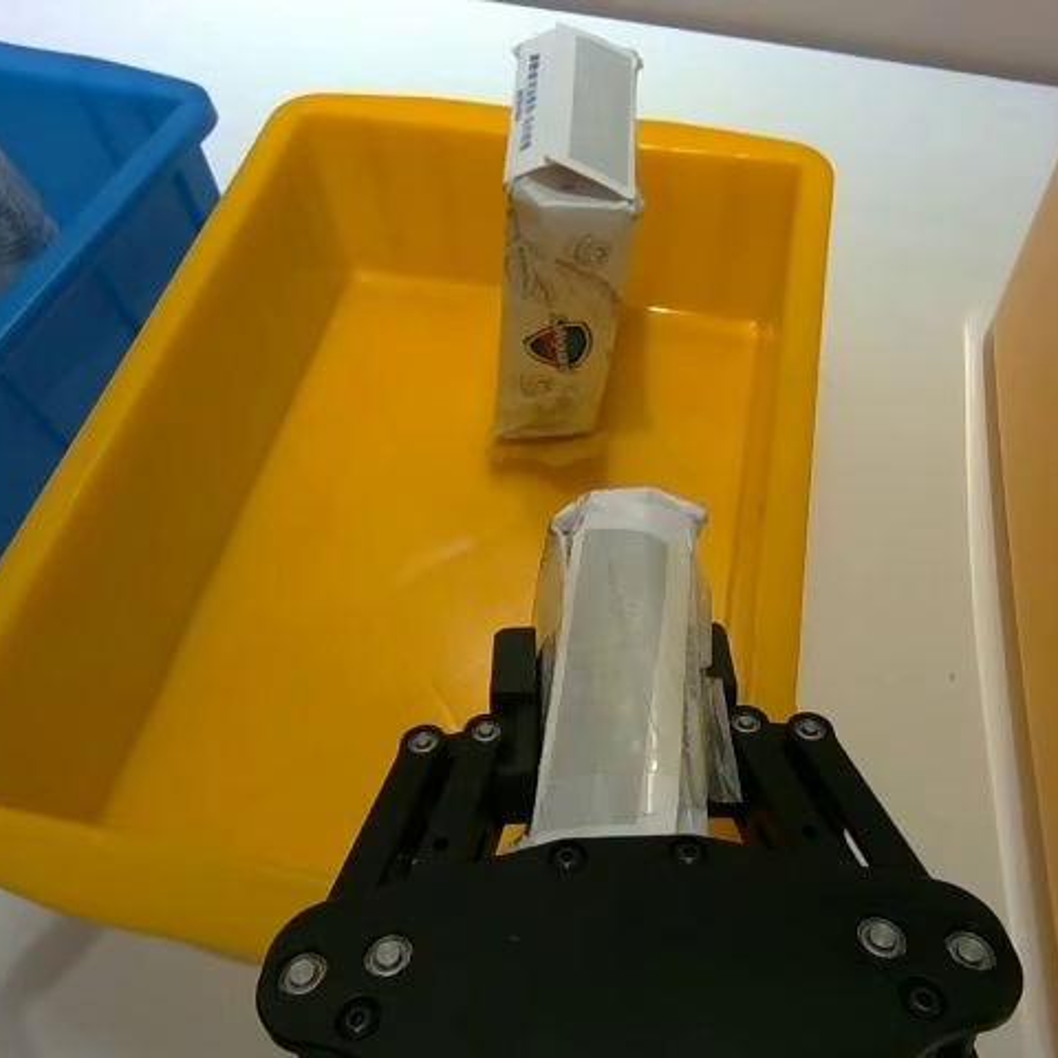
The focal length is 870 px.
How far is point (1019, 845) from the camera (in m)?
0.228
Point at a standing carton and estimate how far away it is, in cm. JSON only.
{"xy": [567, 243], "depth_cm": 21.3}
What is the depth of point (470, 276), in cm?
32.0
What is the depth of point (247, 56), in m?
0.412
